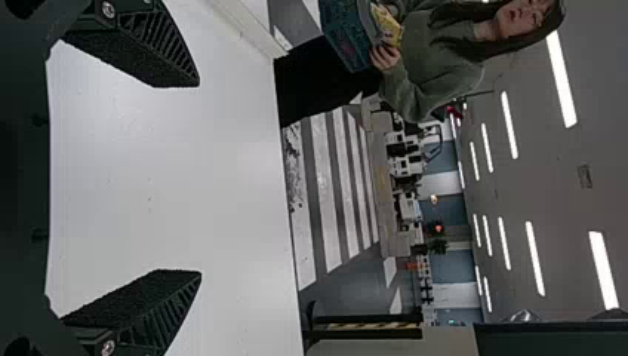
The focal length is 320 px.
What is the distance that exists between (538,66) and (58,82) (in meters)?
5.247

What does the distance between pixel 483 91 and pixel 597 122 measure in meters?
4.907

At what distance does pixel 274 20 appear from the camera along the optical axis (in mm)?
2853

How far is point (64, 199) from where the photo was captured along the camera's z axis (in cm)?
28.7

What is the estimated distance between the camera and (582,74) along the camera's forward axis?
126.55 inches

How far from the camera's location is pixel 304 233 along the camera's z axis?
279.4cm

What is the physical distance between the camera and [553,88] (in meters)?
3.914

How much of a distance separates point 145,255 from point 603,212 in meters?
4.181

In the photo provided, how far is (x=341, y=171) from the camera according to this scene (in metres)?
4.311

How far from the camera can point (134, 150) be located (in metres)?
0.365

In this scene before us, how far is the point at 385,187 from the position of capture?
7443 millimetres

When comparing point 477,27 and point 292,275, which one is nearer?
point 292,275

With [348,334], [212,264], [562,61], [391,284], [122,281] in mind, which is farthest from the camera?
[391,284]

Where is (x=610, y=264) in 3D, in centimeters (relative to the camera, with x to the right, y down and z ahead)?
(291.6, 88.1, 319.0)

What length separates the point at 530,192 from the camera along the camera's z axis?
5.279 m

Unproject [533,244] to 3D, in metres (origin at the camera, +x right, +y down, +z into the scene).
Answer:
(3.652, 1.145, 5.423)

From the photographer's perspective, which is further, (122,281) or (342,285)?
(342,285)

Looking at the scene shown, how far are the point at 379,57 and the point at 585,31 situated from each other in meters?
3.247

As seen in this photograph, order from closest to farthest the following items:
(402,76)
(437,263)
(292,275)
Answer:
(292,275) → (402,76) → (437,263)

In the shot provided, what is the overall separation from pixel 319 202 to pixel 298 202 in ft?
1.788

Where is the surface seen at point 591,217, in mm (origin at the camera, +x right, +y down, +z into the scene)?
(2938, 438, 3434)

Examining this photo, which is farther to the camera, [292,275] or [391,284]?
[391,284]

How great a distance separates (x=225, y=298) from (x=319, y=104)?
1.035 m
